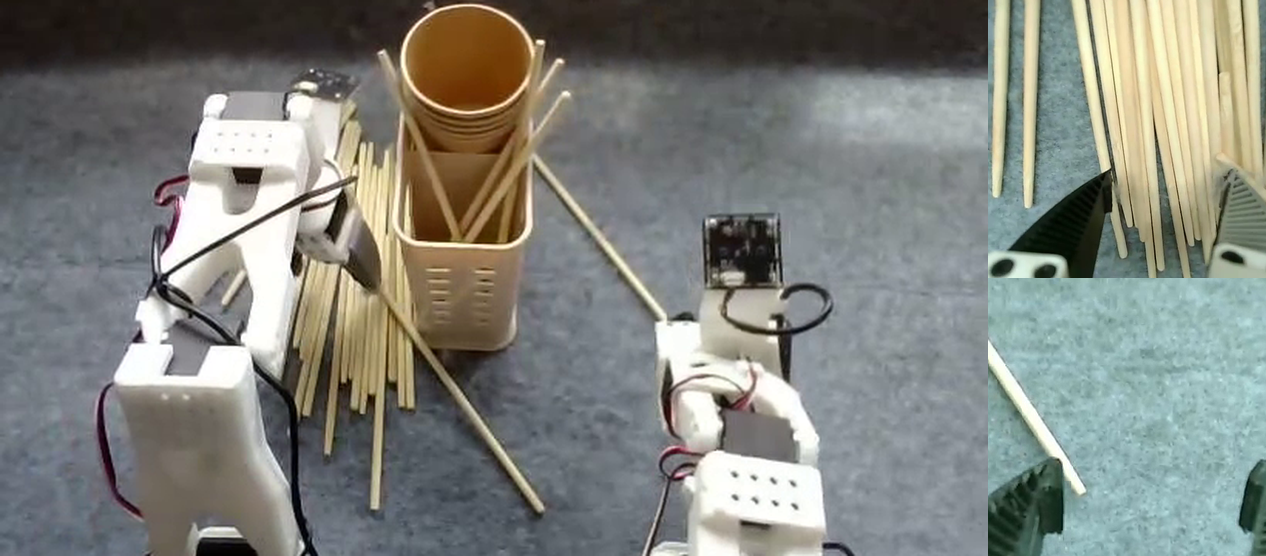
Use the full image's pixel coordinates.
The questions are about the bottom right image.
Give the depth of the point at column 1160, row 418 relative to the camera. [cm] 19.6 centimeters
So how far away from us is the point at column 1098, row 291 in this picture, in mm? 203 millimeters
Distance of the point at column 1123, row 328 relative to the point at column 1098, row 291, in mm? 21 millimeters
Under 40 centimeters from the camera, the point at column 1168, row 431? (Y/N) Y
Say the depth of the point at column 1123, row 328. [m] 0.202 meters
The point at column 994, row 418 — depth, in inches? 7.2 inches
